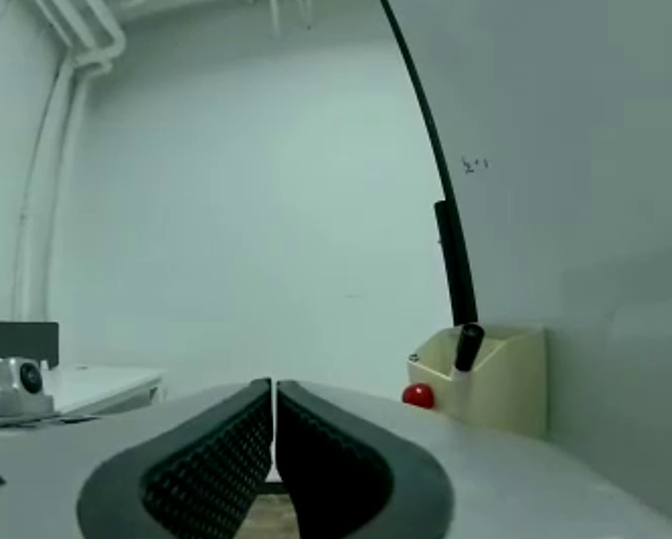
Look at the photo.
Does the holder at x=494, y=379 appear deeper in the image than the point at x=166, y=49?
No
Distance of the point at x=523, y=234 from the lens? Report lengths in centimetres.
30.5
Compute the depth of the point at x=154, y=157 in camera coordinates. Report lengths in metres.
1.667
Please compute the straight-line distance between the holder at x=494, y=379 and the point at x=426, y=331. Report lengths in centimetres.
158.8
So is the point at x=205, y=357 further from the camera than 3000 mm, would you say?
No
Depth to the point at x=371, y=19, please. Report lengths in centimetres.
195.8
